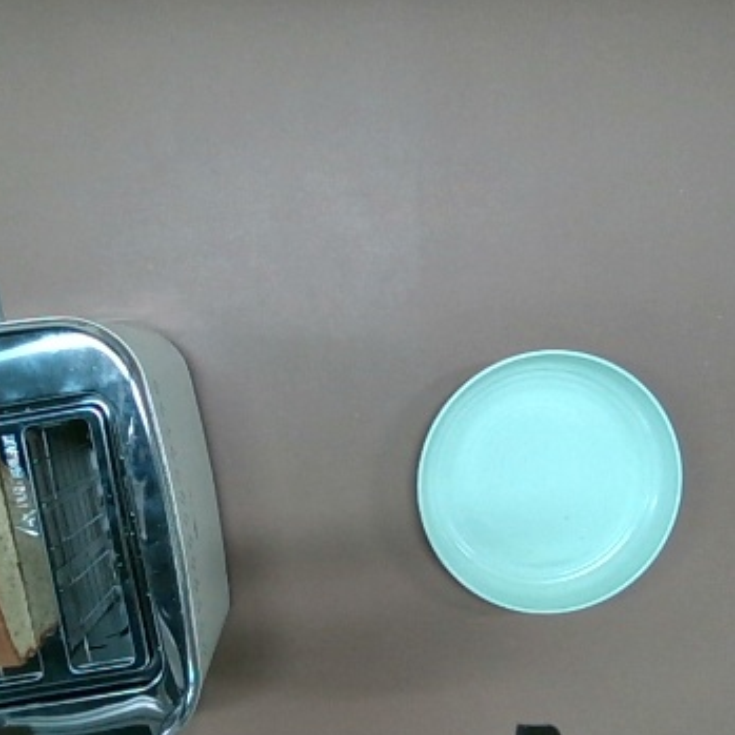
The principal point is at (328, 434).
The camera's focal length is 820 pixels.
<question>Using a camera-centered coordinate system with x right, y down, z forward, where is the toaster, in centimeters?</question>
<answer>(-12.9, -1.1, 43.3)</answer>
